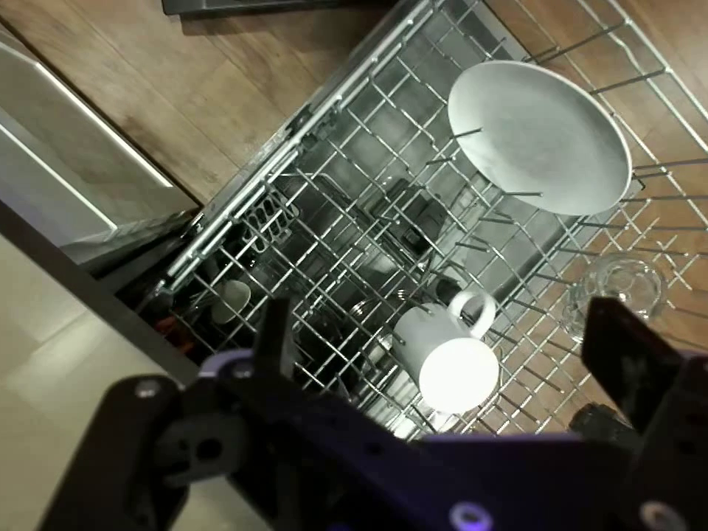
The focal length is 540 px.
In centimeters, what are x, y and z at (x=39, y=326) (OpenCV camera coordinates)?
(-16.2, 3.1, 27.4)

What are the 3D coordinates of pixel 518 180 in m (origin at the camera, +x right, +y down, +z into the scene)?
(0.184, -0.095, 0.610)

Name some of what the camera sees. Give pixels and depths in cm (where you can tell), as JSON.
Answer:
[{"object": "dishwasher", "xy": [300, 140]}, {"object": "mug", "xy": [444, 357], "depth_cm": 52.2}]

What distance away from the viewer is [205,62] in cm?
113.3

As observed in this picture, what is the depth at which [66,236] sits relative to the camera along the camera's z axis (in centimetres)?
36.5

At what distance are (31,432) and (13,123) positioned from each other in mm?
332

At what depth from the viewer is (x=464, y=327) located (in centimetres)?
55.0

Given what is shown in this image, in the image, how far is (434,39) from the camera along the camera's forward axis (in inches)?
24.67

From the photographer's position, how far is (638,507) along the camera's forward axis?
72 mm

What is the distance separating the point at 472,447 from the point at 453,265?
1.835ft

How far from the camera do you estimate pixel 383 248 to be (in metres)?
0.65

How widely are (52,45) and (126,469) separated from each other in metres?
1.24

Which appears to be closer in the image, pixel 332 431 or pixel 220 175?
pixel 332 431

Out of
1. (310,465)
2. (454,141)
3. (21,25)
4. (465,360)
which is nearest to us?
(310,465)

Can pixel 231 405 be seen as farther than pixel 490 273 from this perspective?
No

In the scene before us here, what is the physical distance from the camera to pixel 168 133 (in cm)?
114.0

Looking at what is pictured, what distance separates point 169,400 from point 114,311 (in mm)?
213

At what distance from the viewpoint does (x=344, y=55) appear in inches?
46.42
